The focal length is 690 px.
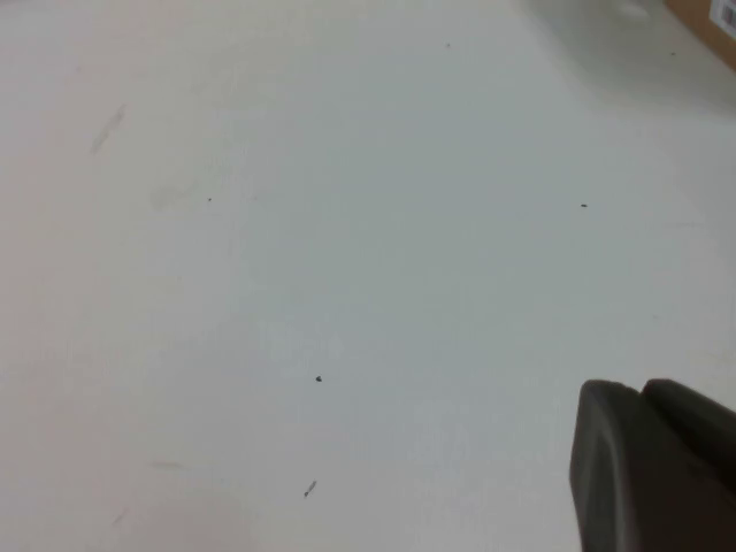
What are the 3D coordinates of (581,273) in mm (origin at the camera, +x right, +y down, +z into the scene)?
(95, -5, 305)

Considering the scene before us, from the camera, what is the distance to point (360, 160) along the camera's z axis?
1.228 ft

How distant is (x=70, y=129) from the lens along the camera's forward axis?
420 millimetres

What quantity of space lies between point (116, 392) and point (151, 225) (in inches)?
3.88

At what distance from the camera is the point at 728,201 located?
0.33 meters

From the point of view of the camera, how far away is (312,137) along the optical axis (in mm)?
392

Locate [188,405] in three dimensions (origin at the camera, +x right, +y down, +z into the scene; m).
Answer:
(-0.071, 0.049, 0.282)

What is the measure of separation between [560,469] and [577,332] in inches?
2.38

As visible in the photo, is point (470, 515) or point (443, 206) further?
point (443, 206)

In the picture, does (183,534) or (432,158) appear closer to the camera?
(183,534)

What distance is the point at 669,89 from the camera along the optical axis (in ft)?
1.28

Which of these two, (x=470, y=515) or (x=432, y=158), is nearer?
(x=470, y=515)

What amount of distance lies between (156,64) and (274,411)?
28.7 cm

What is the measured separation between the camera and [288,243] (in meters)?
0.34

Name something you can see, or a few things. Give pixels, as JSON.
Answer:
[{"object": "box", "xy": [710, 17]}]

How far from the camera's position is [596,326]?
0.939 feet

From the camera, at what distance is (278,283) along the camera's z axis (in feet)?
1.05

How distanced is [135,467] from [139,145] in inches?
8.08
